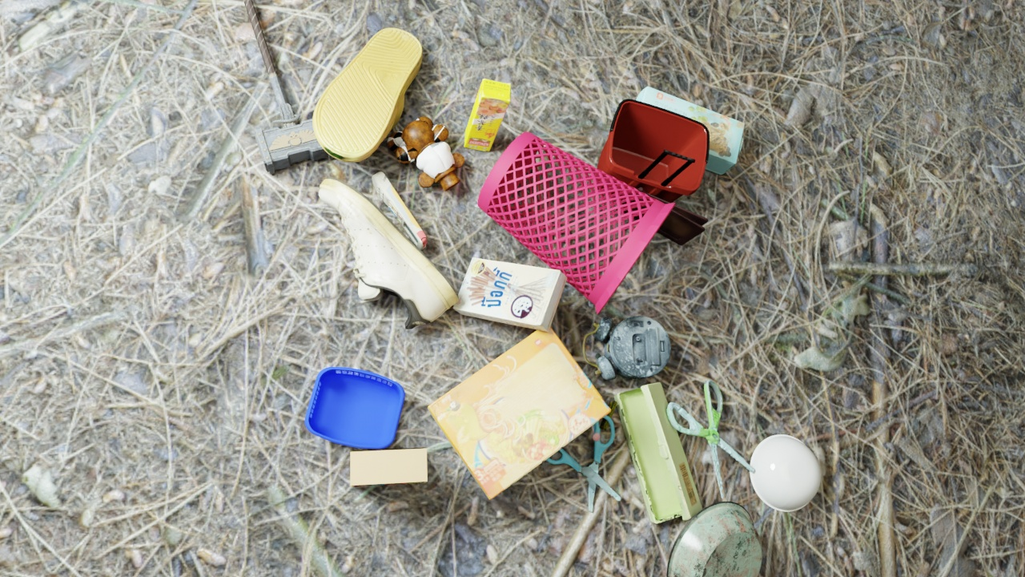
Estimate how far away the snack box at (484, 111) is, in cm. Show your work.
Endpoints: (498, 81), (475, 150)
True span ~ 10.3 cm
Span in pixels = sqrt((498 - 475)**2 + (150 - 81)**2) = 73 px
Focal length ~ 730 px
Depth = focal length * true span / span in pixels = 730 * 10.3 / 73 = 103.0 cm
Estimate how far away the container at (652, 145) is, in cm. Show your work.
Endpoints: (607, 135), (705, 170)
True span ~ 14.8 cm
Span in pixels = sqrt((705 - 607)**2 + (170 - 135)**2) = 104 px
Depth = focal length * true span / span in pixels = 730 * 14.8 / 104 = 103.9 cm
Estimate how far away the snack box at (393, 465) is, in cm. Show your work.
Endpoints: (349, 468), (427, 465)
True span ~ 9.7 cm
Span in pixels = sqrt((427 - 349)**2 + (468 - 465)**2) = 78 px
Depth = focal length * true span / span in pixels = 730 * 9.7 / 78 = 90.8 cm
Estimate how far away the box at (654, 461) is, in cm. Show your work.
Endpoints: (645, 384), (684, 520)
True span ~ 19.7 cm
Span in pixels = sqrt((684 - 645)**2 + (520 - 384)**2) = 141 px
Depth = focal length * true span / span in pixels = 730 * 19.7 / 141 = 102.0 cm
